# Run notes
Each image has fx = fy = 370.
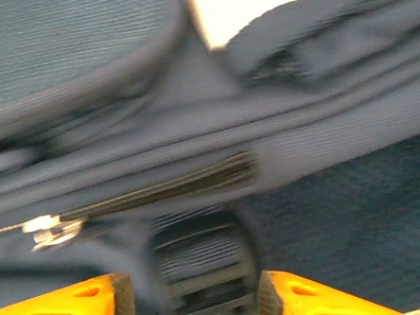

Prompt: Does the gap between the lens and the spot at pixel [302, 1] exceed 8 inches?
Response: no

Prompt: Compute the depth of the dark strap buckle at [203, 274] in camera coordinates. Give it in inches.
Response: 4.7 inches

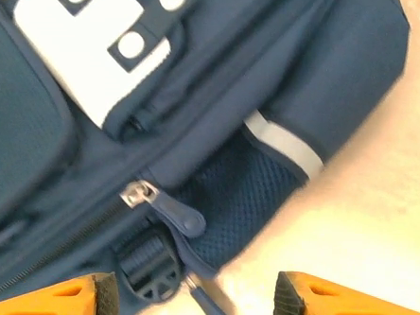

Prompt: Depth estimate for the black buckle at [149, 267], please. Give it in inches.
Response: 7.6 inches

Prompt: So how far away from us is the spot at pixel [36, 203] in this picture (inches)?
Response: 7.2 inches

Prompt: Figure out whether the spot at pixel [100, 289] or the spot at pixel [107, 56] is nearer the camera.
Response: the spot at pixel [100, 289]

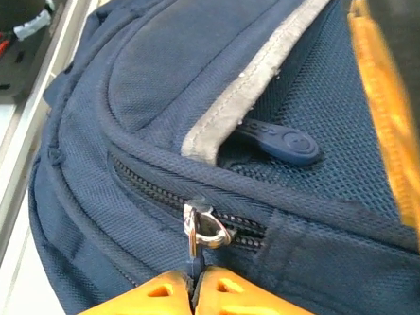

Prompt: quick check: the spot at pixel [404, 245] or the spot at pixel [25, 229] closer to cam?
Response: the spot at pixel [404, 245]

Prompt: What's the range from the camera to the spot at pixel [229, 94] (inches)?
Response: 4.4 inches

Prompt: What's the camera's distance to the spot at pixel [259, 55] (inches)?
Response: 5.2 inches

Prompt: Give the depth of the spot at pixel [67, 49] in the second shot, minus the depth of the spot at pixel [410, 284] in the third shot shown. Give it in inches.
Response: 4.6 inches

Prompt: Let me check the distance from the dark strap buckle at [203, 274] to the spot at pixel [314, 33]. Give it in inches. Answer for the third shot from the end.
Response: 3.1 inches

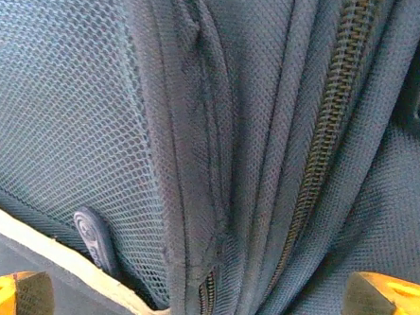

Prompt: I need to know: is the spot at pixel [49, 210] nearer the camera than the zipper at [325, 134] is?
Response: no

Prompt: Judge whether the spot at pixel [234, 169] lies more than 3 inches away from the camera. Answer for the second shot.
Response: yes

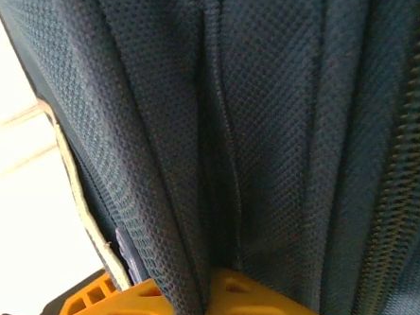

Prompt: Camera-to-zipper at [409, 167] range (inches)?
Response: 2.8 inches

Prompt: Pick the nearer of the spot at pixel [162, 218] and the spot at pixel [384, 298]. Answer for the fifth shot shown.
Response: the spot at pixel [162, 218]

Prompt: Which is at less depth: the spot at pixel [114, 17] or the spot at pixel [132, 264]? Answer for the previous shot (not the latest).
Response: the spot at pixel [114, 17]

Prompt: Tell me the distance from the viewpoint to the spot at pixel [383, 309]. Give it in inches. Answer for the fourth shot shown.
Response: 3.0 inches

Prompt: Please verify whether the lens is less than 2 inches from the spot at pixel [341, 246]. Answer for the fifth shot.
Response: no

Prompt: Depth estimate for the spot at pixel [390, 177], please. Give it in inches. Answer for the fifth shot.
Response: 2.9 inches

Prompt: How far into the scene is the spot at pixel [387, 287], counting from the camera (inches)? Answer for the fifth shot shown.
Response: 3.5 inches

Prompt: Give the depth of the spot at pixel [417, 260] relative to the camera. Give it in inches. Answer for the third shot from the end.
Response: 3.5 inches

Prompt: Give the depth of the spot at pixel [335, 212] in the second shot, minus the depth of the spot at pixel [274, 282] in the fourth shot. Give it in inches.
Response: 4.0 inches

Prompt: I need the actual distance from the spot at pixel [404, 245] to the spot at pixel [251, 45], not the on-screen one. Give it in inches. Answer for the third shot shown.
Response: 3.3 inches

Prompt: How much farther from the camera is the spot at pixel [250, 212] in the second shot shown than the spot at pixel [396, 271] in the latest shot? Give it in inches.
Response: 3.8 inches

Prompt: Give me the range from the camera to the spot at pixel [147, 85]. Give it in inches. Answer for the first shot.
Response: 4.0 inches

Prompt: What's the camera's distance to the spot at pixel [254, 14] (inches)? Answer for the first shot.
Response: 4.0 inches

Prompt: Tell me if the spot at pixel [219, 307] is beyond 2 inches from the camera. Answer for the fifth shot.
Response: yes

